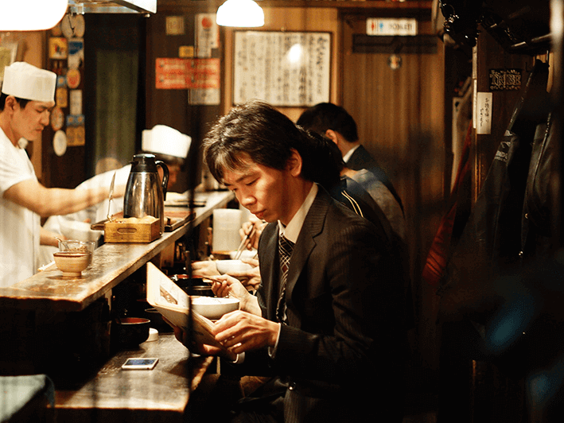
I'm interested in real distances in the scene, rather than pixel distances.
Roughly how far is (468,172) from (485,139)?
327 mm

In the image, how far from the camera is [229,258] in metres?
4.14

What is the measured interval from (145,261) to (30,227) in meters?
1.24

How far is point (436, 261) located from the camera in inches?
151

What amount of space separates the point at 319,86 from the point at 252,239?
2092mm

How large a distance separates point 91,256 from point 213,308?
1.57 ft

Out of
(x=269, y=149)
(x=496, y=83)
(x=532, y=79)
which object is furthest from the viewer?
(x=496, y=83)

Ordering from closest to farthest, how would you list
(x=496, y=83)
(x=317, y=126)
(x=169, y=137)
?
1. (x=496, y=83)
2. (x=317, y=126)
3. (x=169, y=137)

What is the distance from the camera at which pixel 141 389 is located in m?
2.21

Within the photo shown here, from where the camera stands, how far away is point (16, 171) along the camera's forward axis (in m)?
3.56

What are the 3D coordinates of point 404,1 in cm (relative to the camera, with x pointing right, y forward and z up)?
(95, 564, 163)

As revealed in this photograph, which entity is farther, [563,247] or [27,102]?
[27,102]

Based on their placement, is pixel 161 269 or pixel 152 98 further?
pixel 152 98

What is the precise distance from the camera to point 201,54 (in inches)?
229

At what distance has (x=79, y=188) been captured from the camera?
12.3 feet

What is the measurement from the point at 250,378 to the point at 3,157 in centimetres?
164

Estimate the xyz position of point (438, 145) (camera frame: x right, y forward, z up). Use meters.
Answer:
(1.22, 5.65, 0.52)

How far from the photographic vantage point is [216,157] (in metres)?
2.19

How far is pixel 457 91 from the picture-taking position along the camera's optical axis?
5.65 metres

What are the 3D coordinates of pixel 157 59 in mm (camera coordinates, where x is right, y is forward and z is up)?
(-999, 5732, 1225)

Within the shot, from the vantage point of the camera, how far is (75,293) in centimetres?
211

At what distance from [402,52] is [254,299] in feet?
11.6

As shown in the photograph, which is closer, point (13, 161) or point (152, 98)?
point (13, 161)
